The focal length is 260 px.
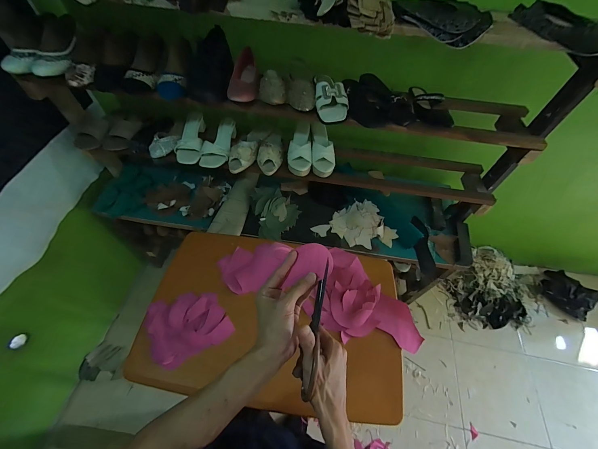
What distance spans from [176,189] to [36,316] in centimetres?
68.6

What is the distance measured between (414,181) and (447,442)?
3.913 ft

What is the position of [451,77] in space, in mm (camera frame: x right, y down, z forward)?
(529, -509, 890)

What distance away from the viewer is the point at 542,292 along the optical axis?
1511mm

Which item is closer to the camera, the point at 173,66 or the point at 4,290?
the point at 173,66

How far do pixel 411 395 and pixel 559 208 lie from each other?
1.255 meters

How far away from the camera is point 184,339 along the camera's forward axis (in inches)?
27.38

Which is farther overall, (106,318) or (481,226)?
(481,226)

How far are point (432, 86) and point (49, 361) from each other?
1.843m

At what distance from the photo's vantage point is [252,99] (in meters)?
0.688

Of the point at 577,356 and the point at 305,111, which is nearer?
the point at 305,111

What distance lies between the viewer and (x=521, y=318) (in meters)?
1.426

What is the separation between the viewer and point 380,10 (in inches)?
18.88

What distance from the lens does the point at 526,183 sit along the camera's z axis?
138.5cm

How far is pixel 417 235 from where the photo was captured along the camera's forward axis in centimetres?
100.5

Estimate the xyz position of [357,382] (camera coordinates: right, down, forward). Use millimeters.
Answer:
(157, 422, 685)

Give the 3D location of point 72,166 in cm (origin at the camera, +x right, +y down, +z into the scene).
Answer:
(-84.0, -21.6, 94.7)

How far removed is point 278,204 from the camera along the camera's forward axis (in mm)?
1036

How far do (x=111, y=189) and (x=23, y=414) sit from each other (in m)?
0.917

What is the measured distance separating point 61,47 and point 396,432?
185.9 centimetres

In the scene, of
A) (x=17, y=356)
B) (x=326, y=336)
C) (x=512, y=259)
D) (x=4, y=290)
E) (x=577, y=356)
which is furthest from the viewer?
(x=512, y=259)

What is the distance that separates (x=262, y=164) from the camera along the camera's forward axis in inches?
33.65

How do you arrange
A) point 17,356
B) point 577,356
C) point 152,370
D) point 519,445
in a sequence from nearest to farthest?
1. point 152,370
2. point 17,356
3. point 519,445
4. point 577,356
